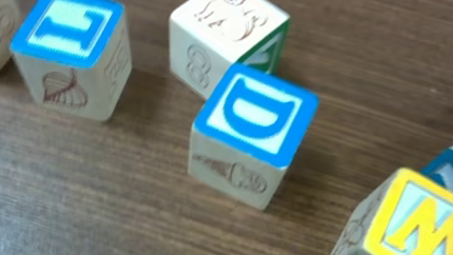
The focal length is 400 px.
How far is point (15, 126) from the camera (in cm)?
14.8
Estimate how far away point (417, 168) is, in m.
0.147
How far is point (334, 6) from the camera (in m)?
0.186
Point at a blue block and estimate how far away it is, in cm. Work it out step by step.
Location: (255, 117)
Endpoints: (213, 93), (303, 134)
Size in pixels = √((303 − 213)² + (134 − 93)²) = 99 px
True size ≈ 3.0 cm
Distance from the camera = focal length × true size / size in pixels = 400 × 3.0 / 99 = 12.1 cm
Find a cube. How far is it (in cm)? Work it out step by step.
Location: (228, 26)
Endpoints: (175, 73), (275, 6)
Size in pixels = √((275 − 175)² + (73 − 6)²) = 120 px
True size ≈ 4.4 cm
Distance from the camera = focal length × true size / size in pixels = 400 × 4.4 / 120 = 14.7 cm
